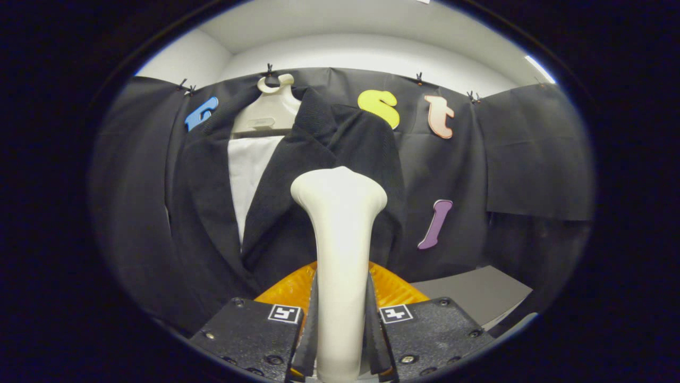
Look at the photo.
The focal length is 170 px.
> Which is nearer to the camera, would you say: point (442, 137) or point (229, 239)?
Point (229, 239)
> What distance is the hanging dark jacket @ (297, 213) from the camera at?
205 mm
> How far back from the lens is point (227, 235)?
189 mm
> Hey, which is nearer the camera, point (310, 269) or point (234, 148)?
Point (310, 269)
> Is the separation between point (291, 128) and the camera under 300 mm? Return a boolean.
True
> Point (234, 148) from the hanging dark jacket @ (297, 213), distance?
143 mm
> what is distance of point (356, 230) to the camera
124 mm
